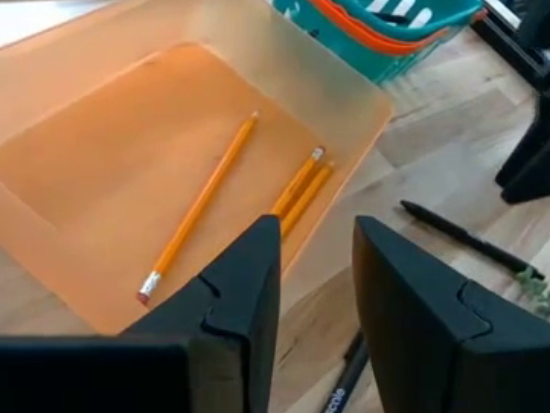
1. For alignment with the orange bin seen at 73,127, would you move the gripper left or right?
left
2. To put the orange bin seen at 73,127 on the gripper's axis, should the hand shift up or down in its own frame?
down
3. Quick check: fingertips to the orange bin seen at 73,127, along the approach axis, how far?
8.2 inches
